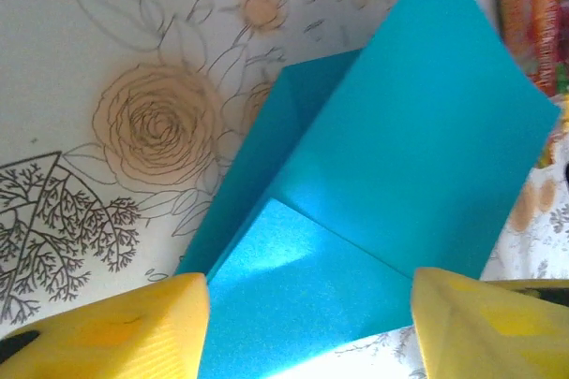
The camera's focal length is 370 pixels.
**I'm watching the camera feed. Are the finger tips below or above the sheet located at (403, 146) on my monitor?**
below

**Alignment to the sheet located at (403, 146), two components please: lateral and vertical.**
right by 3.4 centimeters, up by 1.7 centimeters

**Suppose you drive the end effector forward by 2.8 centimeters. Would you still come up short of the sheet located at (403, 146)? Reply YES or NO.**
YES

